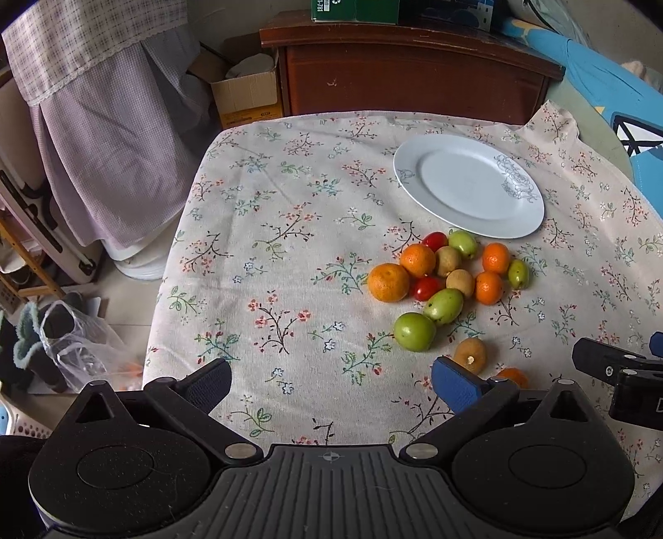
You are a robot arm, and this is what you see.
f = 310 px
lens-to-brown fruit seen at (471, 355) distance: 206 mm
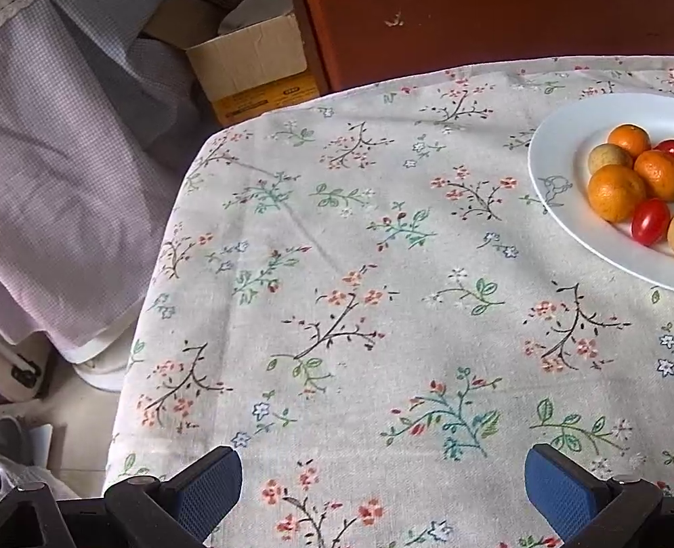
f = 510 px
lens-to-cardboard box seen at (248, 67) distance: 513 mm
